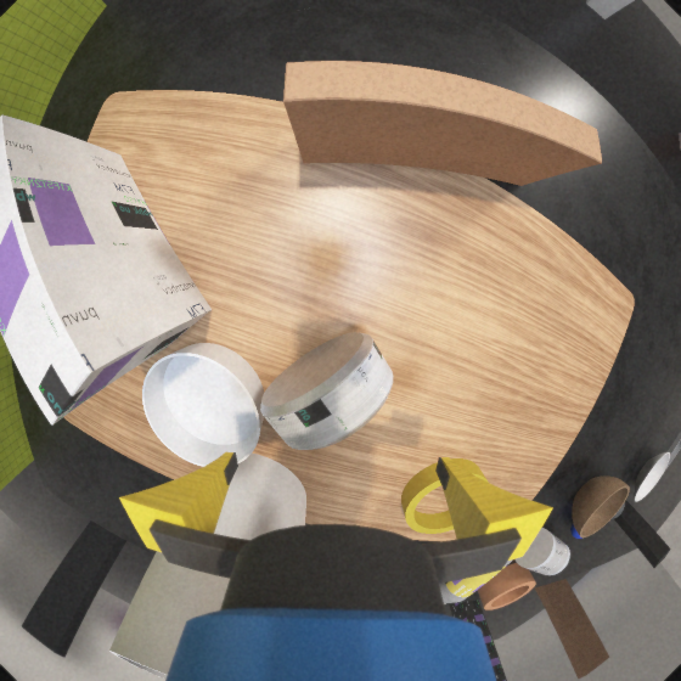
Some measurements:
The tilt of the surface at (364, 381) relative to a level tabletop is 42°.
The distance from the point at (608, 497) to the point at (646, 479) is 29.9 centimetres.
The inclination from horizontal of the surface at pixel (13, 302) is 0°.
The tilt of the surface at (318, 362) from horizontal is 90°.
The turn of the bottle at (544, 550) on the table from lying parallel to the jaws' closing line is 41°.
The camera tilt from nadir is 16°.
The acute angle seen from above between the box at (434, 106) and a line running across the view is 0°.
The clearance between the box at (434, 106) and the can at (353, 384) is 12.0 centimetres.
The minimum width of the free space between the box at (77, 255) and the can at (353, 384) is 7.1 centimetres.
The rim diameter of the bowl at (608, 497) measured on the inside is 9.6 centimetres.
